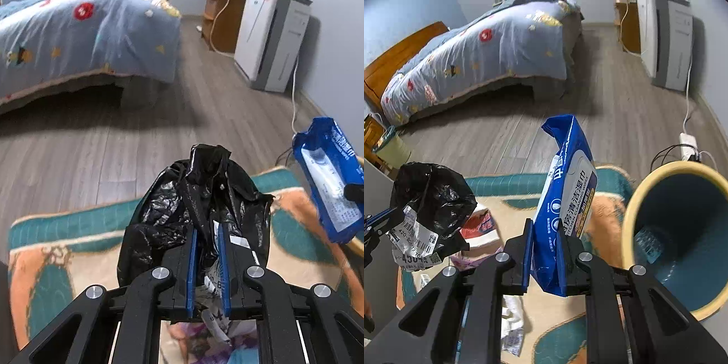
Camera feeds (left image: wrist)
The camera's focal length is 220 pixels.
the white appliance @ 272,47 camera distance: 0.890 m
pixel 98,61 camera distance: 0.647 m
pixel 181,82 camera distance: 1.078 m
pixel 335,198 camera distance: 0.193 m
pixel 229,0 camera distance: 1.136 m
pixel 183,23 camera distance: 2.248 m
